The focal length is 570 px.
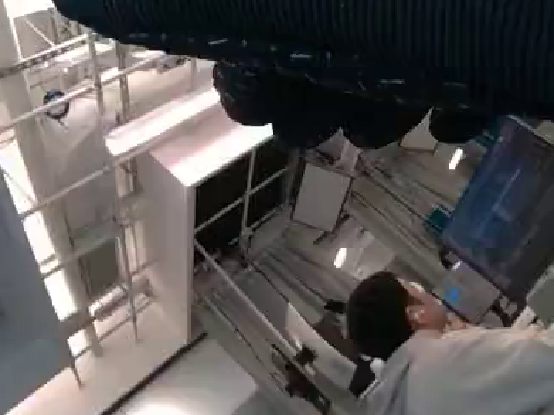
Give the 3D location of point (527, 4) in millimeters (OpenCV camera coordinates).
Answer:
(25, -20, 55)

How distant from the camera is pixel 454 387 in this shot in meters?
1.032

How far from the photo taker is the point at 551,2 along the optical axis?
0.176ft

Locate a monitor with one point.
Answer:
(520, 210)

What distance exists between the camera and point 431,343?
3.614 feet

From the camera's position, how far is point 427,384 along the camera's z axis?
1064 mm

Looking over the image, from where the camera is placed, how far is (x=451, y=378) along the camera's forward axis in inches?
40.88

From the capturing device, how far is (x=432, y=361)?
3.510 feet

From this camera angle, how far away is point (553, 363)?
36.98 inches

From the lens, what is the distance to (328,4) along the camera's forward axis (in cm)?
6.5

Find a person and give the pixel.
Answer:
[492, 388]
